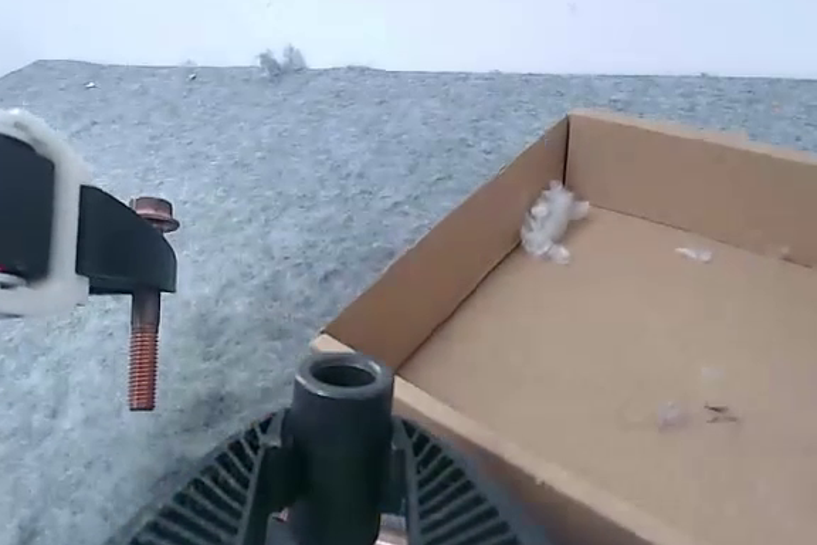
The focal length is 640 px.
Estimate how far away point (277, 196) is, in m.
0.359
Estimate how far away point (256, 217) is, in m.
0.343
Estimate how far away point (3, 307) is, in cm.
14.3
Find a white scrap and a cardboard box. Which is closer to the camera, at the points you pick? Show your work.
White scrap: at (556, 206), depth ≈ 25.8 cm
Cardboard box: at (548, 365), depth ≈ 21.4 cm
Depths: 21.4 < 25.8
Closer to the camera: cardboard box
